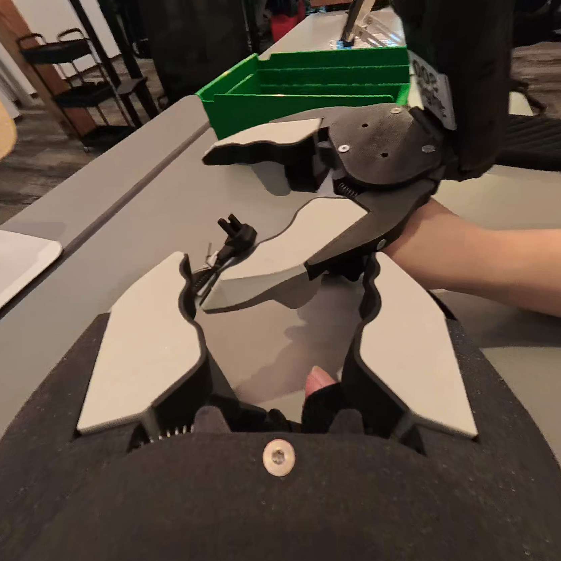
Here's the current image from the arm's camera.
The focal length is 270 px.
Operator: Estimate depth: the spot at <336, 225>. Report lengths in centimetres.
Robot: 12.7 centimetres
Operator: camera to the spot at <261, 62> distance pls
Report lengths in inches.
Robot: 19.7 inches
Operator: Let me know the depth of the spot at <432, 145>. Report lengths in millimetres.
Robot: 133 millimetres
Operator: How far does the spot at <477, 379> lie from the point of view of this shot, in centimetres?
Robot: 6.9 centimetres
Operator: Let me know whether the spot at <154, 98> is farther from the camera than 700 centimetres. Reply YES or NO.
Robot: NO
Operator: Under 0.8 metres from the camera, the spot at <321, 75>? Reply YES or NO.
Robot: YES
